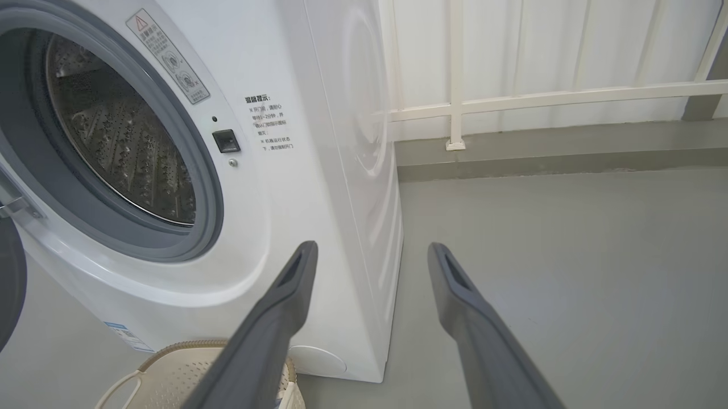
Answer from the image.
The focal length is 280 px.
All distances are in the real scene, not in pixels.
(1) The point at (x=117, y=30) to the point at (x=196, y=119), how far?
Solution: 90 millimeters
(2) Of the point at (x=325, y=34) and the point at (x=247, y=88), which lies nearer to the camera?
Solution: the point at (x=247, y=88)
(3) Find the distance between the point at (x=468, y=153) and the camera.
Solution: 1029 millimeters
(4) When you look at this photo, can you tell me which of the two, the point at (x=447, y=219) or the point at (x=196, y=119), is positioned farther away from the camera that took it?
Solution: the point at (x=447, y=219)
